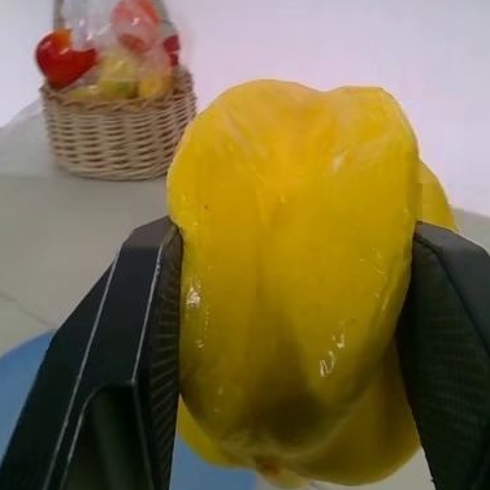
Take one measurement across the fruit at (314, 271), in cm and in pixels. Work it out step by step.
Physical size ≈ 7.2 cm
Edges: (306, 86), (324, 481)
Size in pixels = √((324 - 306)² + (481 - 86)²) = 395 px
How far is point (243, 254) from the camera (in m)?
0.078
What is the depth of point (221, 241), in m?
0.080
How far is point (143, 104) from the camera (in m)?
0.627
